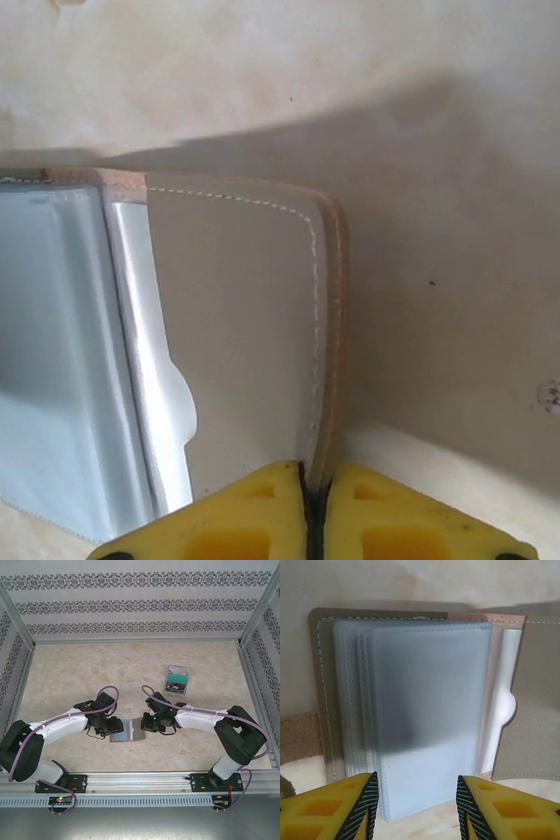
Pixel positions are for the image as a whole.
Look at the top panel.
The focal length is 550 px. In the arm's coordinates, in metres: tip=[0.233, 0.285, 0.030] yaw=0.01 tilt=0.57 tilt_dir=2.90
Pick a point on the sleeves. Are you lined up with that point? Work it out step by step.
Sleeves: pixel (21, 334)
Where the gripper would land: (371, 435)
Error right in the image ≈ -0.087 m
Error up in the image ≈ 0.010 m
Image right, in the arm's axes = (cos(yaw), sin(yaw)) = (cos(0.01), sin(0.01)) = (1.000, 0.010)
Image up, in the arm's axes = (-sin(yaw), cos(yaw)) = (-0.010, 1.000)
Move = error right × image right + error up × image up = -0.087 × (1.000, 0.010) + 0.010 × (-0.010, 1.000) = (-0.087, 0.009) m
New position = tip + move = (0.233, 0.285) + (-0.087, 0.009) = (0.146, 0.294) m
Length of the move = √((-0.087)² + 0.009²) = 0.087 m
Lined up (within 0.02 m)? 0.087 ≥ 0.02, so no
